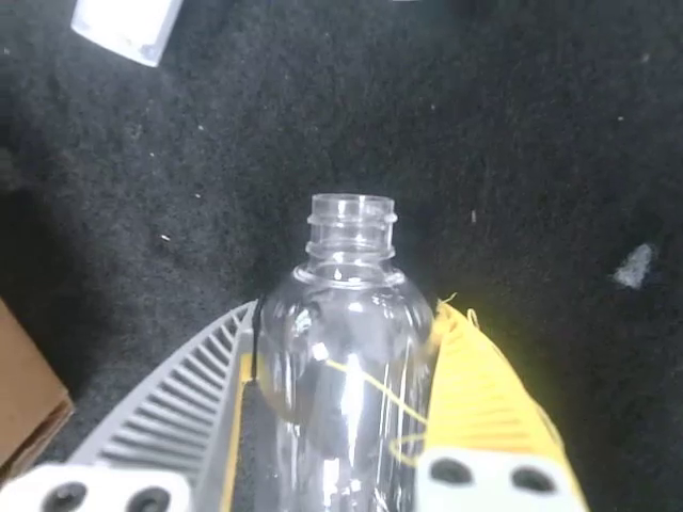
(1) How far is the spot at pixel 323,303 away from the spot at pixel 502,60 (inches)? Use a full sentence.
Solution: A string stretched from the spot at pixel 323,303 to the spot at pixel 502,60 would measure 2.9 in.
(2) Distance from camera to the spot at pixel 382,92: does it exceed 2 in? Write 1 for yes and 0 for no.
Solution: 1
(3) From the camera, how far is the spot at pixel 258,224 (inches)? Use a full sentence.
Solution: The spot at pixel 258,224 lies at roughly 5.1 in from the camera.
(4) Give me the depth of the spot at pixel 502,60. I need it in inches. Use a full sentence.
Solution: The z-distance from the camera to the spot at pixel 502,60 is 4.7 in.
